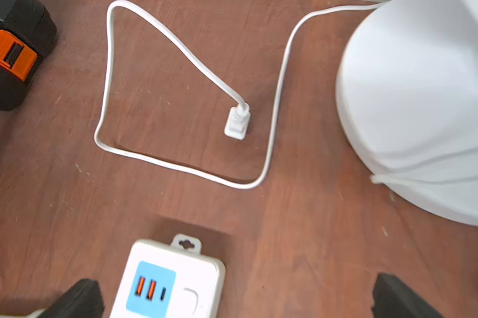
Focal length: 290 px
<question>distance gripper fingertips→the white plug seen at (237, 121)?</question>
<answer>7.1 inches</answer>
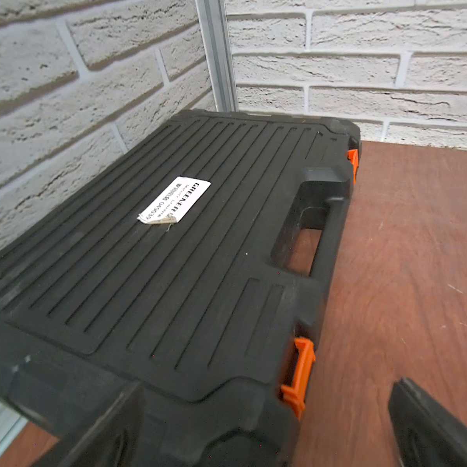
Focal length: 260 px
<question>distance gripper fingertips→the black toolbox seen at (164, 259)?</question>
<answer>5.2 inches</answer>
